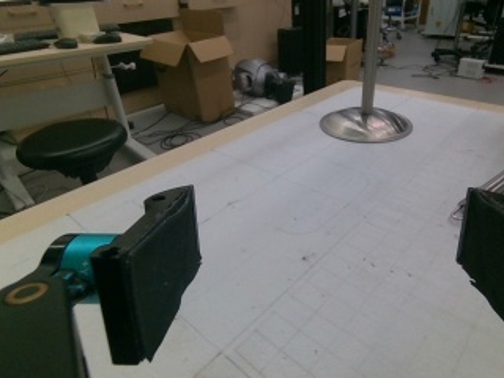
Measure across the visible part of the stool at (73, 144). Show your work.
Actual size ≈ 27.3 cm
Edge pixels: (34, 132), (112, 156)
Apparent size = √((112 - 34)² + (156 - 132)²) = 82 px
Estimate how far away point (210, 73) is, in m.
2.184
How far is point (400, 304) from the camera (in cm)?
25.9
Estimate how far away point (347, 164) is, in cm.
45.1
